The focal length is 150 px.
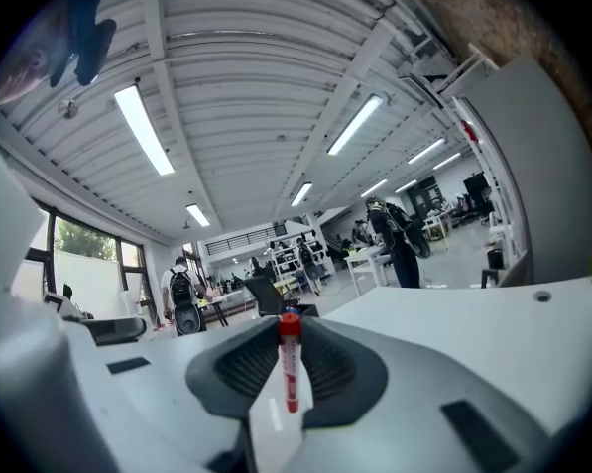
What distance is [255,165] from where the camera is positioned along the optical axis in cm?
269.7

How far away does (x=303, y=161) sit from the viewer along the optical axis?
2825 mm

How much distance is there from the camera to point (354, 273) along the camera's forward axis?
231.7 cm

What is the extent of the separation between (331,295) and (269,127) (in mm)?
3373

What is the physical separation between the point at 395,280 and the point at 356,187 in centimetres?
347.3

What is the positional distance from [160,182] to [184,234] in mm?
2880

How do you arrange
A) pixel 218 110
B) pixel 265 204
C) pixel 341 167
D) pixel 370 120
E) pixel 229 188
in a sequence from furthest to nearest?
pixel 265 204
pixel 341 167
pixel 229 188
pixel 370 120
pixel 218 110

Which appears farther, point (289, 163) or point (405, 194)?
point (405, 194)

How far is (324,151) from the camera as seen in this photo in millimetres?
2940

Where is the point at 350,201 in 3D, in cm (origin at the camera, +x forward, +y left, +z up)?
(502.7, -190.1, 121.5)

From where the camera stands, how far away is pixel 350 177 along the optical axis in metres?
4.596

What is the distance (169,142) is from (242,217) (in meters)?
3.535

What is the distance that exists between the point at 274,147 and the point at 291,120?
0.582 meters

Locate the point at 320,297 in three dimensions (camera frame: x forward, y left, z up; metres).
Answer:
(3.233, -0.570, -1.396)

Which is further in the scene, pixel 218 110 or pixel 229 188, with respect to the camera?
pixel 229 188

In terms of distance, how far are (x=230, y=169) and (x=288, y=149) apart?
1125 millimetres

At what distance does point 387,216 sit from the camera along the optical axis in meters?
1.741

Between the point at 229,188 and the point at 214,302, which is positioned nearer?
the point at 214,302

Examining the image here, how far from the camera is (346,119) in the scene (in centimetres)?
216.8

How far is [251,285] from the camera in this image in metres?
1.966

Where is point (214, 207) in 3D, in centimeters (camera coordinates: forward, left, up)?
(365.5, 215.4, 78.0)

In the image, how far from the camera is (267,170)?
298.9cm

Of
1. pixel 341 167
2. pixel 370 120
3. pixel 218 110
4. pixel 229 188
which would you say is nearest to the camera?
pixel 218 110
